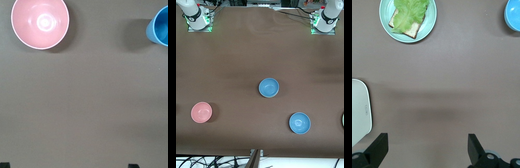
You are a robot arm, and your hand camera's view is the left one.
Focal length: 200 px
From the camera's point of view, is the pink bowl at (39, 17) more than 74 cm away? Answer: no
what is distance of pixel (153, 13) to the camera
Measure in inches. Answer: approximately 20.0 in
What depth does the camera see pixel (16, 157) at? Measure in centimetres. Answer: approximately 58.3 cm
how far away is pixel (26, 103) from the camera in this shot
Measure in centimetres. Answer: approximately 55.6 cm
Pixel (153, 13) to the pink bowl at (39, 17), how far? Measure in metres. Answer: approximately 0.285 m
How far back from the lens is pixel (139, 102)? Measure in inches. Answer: approximately 21.4 in
